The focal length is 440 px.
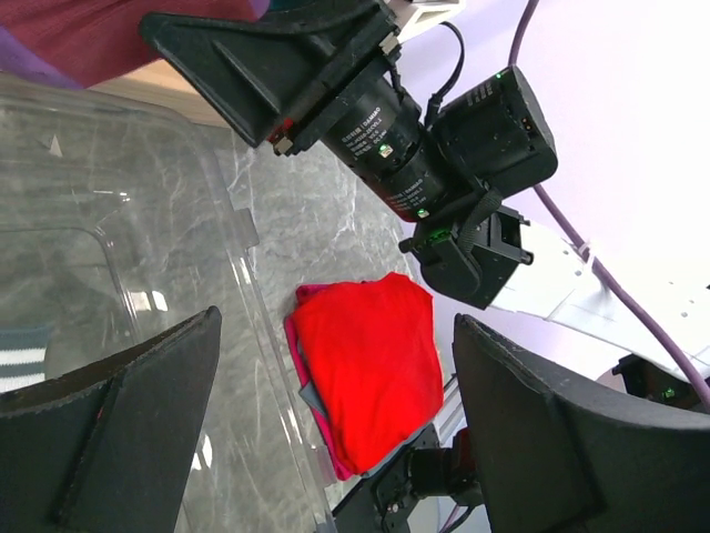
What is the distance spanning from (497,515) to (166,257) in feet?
1.240

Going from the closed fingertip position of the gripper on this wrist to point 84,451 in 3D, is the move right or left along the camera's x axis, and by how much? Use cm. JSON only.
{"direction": "left", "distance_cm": 4.1}

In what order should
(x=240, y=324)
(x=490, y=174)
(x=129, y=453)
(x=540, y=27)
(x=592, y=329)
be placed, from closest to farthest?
(x=129, y=453) < (x=490, y=174) < (x=592, y=329) < (x=240, y=324) < (x=540, y=27)

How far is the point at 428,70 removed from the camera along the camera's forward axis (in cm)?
82.6

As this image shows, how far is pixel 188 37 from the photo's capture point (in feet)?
0.704

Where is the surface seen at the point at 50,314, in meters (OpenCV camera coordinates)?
(-0.222, 0.033, 0.314)

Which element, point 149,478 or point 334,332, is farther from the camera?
point 334,332

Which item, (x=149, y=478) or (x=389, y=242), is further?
(x=389, y=242)

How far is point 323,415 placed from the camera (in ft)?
1.637

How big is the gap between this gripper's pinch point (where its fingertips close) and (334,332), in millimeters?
372

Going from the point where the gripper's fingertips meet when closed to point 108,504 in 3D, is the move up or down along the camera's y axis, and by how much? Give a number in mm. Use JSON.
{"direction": "down", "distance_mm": 28}

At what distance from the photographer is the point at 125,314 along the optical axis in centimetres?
36.1

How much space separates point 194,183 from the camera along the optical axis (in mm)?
462

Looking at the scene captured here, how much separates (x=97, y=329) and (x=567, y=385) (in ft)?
1.159

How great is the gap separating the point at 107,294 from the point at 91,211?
0.072 metres

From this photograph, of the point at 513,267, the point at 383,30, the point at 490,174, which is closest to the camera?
the point at 383,30

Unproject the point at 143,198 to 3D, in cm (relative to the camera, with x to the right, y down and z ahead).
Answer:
(-19.7, -6.7, 40.6)

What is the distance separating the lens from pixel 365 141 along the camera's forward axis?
263 mm

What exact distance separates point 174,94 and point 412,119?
266 mm

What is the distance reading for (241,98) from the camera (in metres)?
0.233

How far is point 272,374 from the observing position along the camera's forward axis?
474mm

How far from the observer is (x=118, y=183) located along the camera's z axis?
15.28 inches

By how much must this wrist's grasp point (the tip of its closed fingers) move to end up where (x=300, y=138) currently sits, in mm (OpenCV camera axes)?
(-25, -93, 99)

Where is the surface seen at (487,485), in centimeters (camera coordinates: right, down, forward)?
(3.4, 5.5, 11.0)

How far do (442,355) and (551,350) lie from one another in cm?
19.9

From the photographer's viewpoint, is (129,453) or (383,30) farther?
(383,30)

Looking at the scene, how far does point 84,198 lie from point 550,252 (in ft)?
1.230
